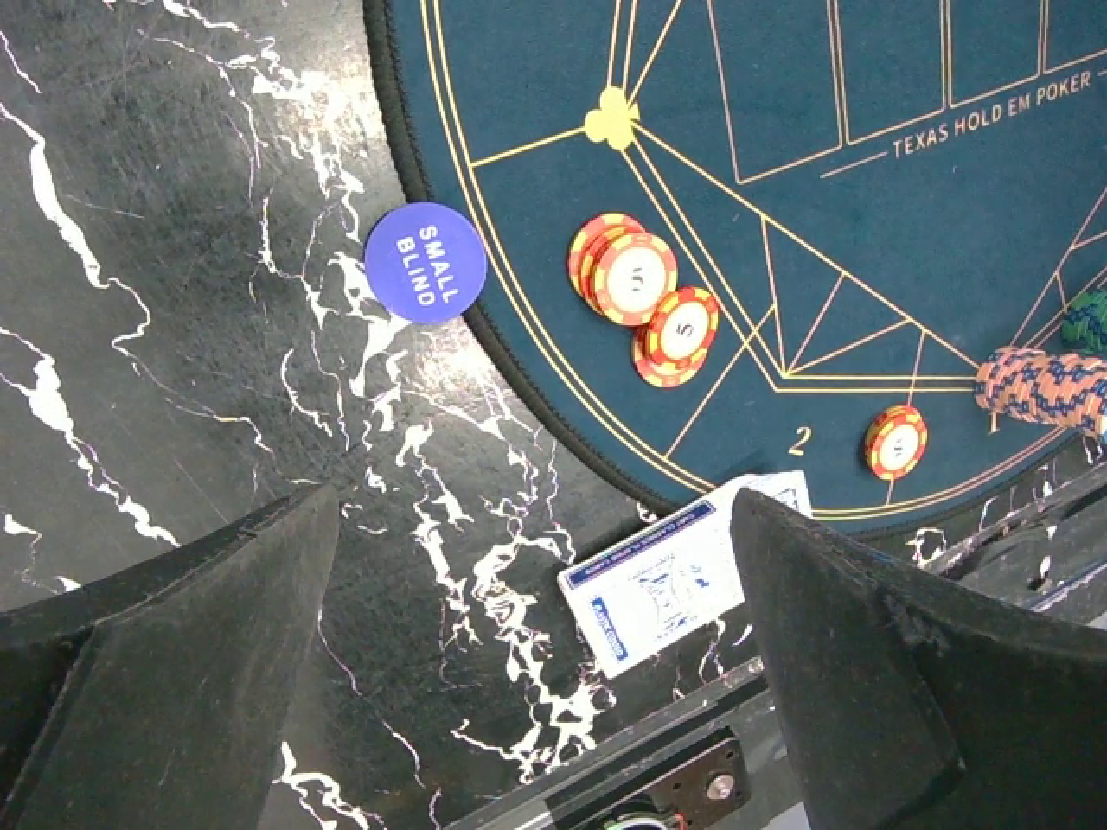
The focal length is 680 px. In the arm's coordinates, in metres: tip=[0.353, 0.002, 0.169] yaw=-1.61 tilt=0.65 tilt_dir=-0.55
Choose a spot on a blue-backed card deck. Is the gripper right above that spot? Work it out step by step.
Blue-backed card deck: pixel (666, 580)
Spot straight below the gripper: (409, 355)
Gap right in the image: about 0.122 m
Gap up in the image: about -0.121 m
Image right, in the arm's axes = (cos(yaw), sin(yaw)) = (cos(-1.61), sin(-1.61)) = (-0.039, -0.999)
Image up, in the arm's axes = (-sin(yaw), cos(yaw)) = (0.999, -0.039)
Move = gap right * image right + gap up * image up = 0.122 * (-0.039, -0.999) + (-0.121) * (0.999, -0.039) = (-0.126, -0.117) m
New position = tip + move = (0.353, 0.002) + (-0.126, -0.117) = (0.227, -0.115) m
Length of the move = sqrt((-0.126)^2 + (-0.117)^2) = 0.172 m
Lined up (within 0.02 m)? 0.172 >= 0.02, so no
